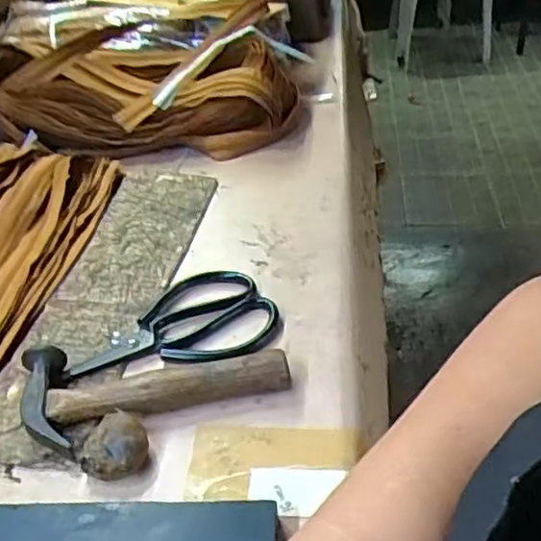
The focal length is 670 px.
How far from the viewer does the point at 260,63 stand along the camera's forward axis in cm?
76.6

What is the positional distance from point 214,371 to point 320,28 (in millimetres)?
768

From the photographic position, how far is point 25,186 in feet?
2.273

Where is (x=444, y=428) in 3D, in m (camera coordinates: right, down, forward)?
(0.069, 0.062, 0.263)

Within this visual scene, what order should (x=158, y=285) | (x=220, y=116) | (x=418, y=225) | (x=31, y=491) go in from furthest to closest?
(x=418, y=225) → (x=220, y=116) → (x=158, y=285) → (x=31, y=491)

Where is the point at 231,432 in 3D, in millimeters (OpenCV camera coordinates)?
(-29, 119, 487)

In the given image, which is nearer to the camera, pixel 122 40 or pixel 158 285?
pixel 158 285

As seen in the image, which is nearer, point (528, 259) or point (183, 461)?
point (183, 461)

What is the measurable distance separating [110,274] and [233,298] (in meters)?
0.126

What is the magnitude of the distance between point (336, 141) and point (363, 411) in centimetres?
40.6

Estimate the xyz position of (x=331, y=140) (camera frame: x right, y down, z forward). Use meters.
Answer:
(0.074, -0.159, 0.828)

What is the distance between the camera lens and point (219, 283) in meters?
0.599

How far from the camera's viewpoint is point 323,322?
0.570 meters

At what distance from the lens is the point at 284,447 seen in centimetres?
47.2

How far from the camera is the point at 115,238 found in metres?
0.669

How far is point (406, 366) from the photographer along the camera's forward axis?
4.874ft

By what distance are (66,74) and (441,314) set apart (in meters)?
1.130

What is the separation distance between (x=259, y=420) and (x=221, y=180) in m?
0.338

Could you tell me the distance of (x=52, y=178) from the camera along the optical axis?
2.351ft

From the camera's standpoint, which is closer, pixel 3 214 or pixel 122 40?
pixel 3 214

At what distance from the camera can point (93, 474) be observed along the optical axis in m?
0.448

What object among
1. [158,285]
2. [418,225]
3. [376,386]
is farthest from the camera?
[418,225]

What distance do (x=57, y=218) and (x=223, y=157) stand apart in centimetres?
21.5
